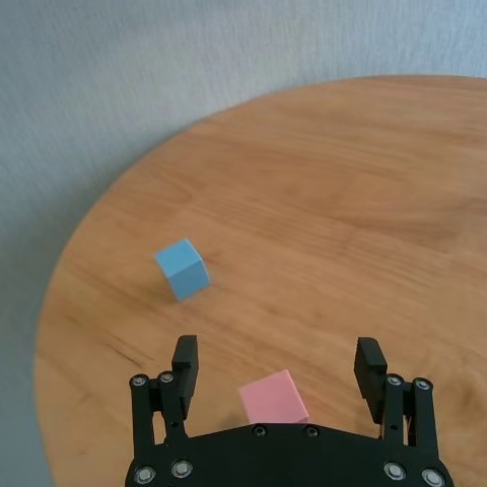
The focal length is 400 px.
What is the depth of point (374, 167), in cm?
39.5
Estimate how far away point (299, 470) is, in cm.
9.8
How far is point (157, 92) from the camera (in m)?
0.483
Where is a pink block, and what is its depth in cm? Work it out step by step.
Position in the image: (274, 397)
Edge pixels: (247, 414), (298, 394)
Size in the image = √((298 − 247)² + (414 − 394)²) = 55 px
Real size ≈ 2.9 cm
Distance from the camera = focal length × real size / size in the image = 400 × 2.9 / 55 = 21.1 cm
